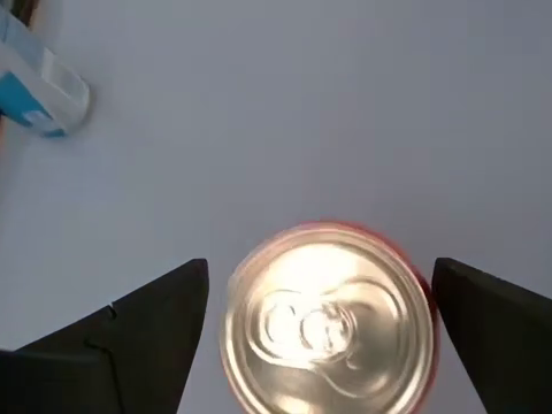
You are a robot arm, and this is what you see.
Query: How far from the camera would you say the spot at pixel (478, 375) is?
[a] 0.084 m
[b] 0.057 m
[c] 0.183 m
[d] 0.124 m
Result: [a]
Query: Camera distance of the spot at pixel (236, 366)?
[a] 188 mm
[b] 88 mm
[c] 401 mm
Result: [b]
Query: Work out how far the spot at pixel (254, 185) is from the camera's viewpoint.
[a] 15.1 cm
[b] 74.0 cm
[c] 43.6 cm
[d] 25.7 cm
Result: [d]
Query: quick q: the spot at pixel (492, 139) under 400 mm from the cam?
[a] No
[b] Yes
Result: [b]
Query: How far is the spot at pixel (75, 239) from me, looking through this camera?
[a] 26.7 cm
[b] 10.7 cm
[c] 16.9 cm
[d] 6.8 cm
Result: [a]
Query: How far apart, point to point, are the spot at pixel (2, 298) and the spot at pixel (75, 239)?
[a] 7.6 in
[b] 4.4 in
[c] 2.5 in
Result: [c]
